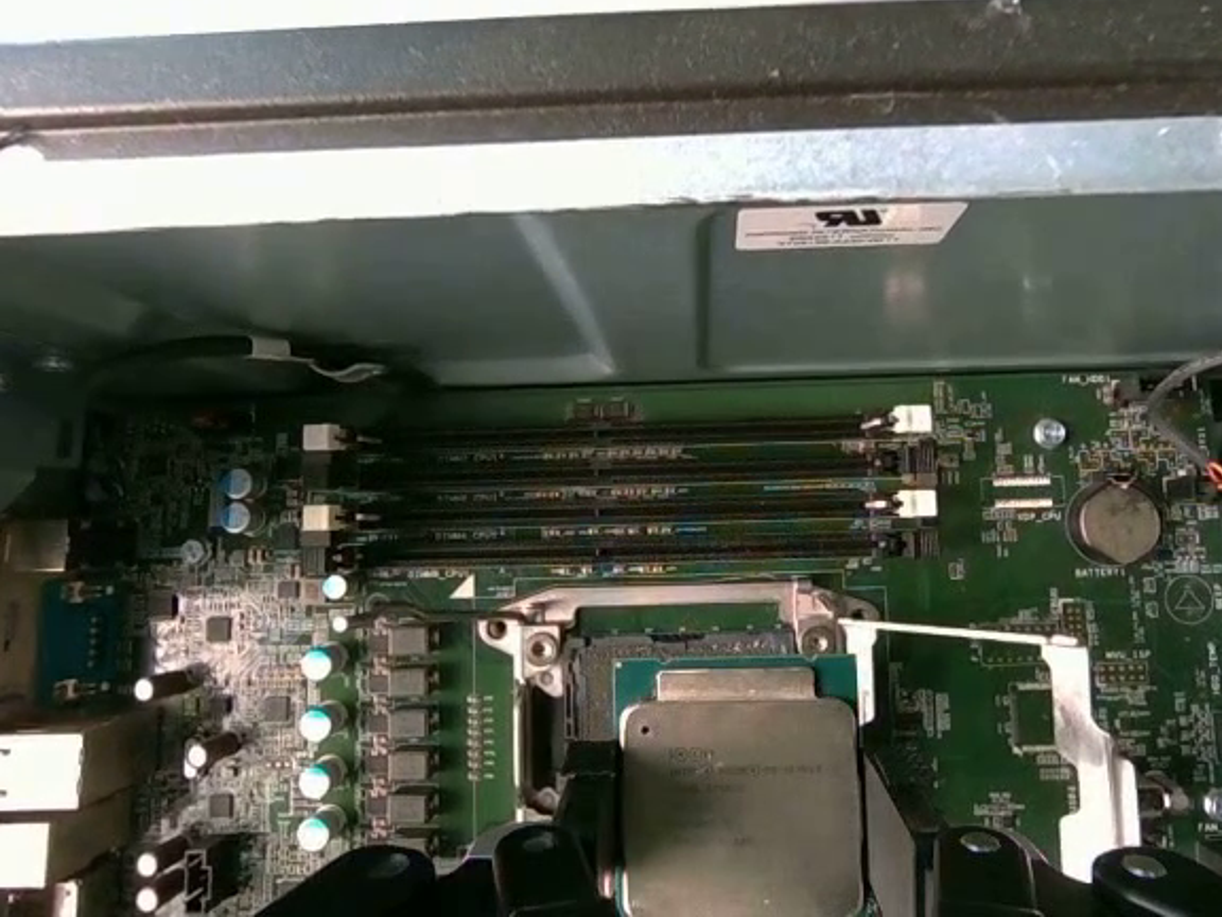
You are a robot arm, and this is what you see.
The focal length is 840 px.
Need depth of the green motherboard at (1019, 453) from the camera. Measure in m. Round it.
0.22
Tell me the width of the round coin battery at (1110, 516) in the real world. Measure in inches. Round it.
1
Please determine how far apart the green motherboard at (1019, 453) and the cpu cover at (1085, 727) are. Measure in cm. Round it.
8
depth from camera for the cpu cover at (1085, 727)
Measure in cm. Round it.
16
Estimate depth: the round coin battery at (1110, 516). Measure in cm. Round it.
21
